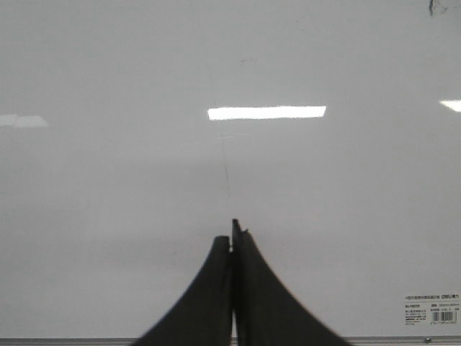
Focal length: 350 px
1. How far is the white sticker at 436,309 displaced sideways from the gripper fingers in metres?
right by 0.176 m
2. Depth of the white sticker at 436,309 from the viewer in metres?
0.310 m
